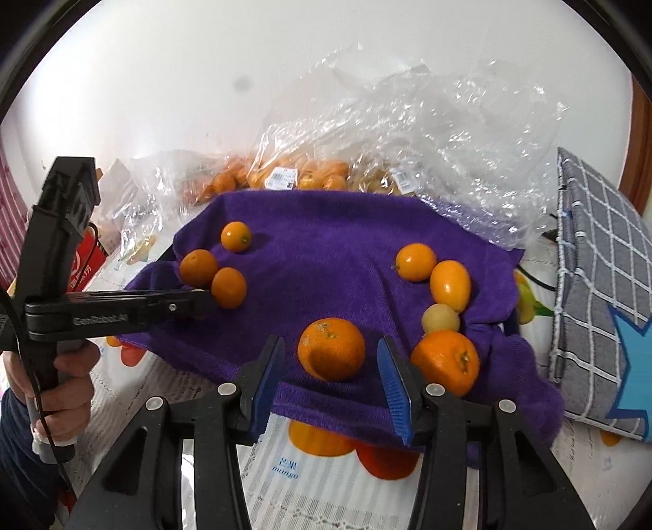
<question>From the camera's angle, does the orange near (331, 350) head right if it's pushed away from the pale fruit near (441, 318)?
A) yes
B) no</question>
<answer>B)</answer>
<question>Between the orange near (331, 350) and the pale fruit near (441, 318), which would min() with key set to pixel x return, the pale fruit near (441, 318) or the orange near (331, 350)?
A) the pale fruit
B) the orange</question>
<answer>B)</answer>
